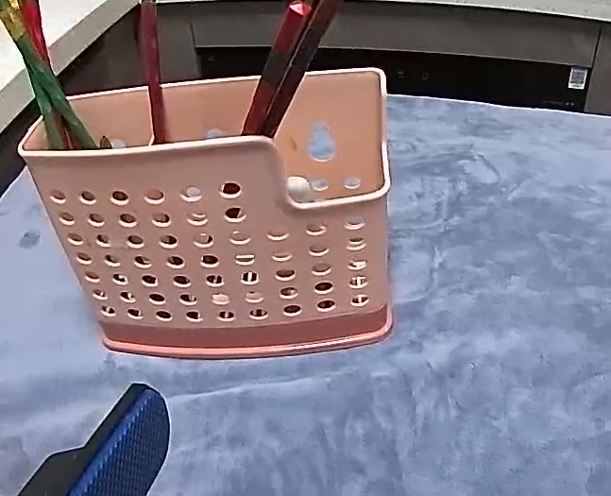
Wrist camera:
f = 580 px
The distance from the camera to pixel <231, 375> is 33.9 centimeters.
The distance from the camera to pixel <301, 316> is 33.1 centimeters.
The distance from the camera to pixel <16, 283> is 41.2 centimeters.
The distance from the camera to pixel <574, 58> is 74.1 centimeters.
The distance from the camera to pixel <133, 363> is 35.0 centimeters.
The distance from the camera to pixel <279, 343> is 34.5 centimeters.
Pixel <329, 224> is at a depth of 28.8 centimeters.
